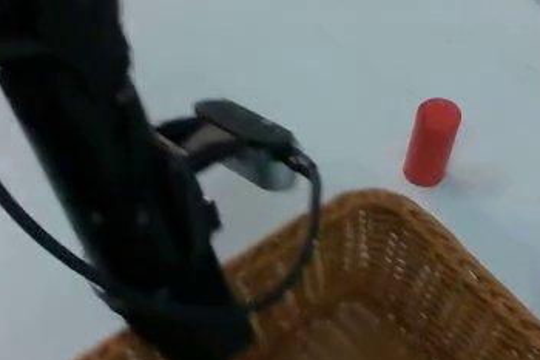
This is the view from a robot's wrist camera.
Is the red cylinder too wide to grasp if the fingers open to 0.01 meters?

Yes.

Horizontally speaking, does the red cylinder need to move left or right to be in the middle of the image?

Left.

